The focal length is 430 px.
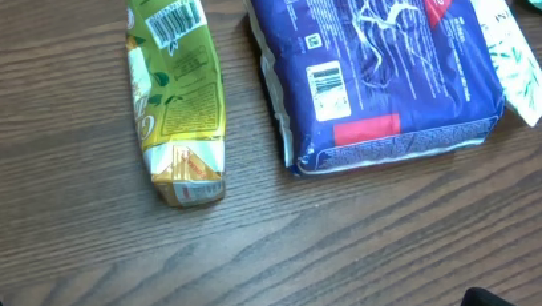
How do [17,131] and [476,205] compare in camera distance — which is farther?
[476,205]

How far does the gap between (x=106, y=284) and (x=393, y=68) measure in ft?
0.679

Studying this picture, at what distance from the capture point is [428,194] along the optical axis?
0.296m

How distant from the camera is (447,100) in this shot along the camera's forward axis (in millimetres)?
250

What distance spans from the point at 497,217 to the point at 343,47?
0.156 m

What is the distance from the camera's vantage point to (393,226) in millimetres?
286

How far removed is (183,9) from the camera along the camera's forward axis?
9.41 inches

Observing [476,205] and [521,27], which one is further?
[521,27]

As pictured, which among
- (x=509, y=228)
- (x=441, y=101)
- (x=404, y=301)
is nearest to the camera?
(x=441, y=101)

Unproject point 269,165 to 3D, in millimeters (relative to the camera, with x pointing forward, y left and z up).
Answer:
(285, 2, -8)

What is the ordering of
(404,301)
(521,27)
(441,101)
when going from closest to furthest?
(441,101), (404,301), (521,27)

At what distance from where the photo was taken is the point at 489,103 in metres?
0.254

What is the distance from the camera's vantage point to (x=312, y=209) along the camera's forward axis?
0.921 feet

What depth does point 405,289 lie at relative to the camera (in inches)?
10.84

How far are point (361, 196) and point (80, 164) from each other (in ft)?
0.601

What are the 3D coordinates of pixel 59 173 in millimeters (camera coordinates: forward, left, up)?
(261, 135, -13)

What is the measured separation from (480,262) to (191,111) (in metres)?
0.206

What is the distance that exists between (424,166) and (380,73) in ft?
0.283

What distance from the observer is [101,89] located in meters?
0.282

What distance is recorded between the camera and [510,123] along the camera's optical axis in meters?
0.323

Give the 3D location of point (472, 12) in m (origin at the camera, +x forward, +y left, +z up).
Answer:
(0.262, -0.115, 0.081)

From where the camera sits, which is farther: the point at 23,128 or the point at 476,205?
the point at 476,205
